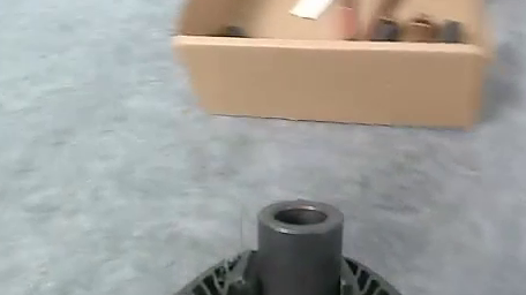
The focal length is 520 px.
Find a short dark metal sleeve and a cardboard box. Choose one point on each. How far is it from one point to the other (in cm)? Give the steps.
Short dark metal sleeve: at (299, 232), depth ≈ 11.5 cm
Cardboard box: at (294, 73), depth ≈ 31.8 cm
Offset across the image ≈ 8.0 cm
Depth offset = 31.8 - 11.5 = 20.3 cm
Total distance = √(offset across the image² + depth offset²) = √(8.0² + 20.3²) = 21.8 cm
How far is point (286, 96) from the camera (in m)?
0.338
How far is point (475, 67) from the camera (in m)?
0.288
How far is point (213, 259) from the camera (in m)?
0.306
